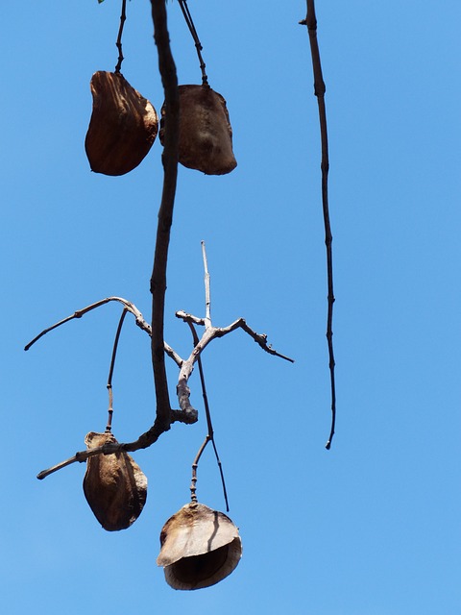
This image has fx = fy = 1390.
> From the image, estimate how long the brown pod husk seen at (118,125) really is. A rough figure will do.
6 cm
> I want to know how far the brown pod husk seen at (118,125) is from the camera. A rough figure will do.
79 cm
> What would you say the width of the brown pod husk seen at (118,125) is? A rough figure will do.
4 cm
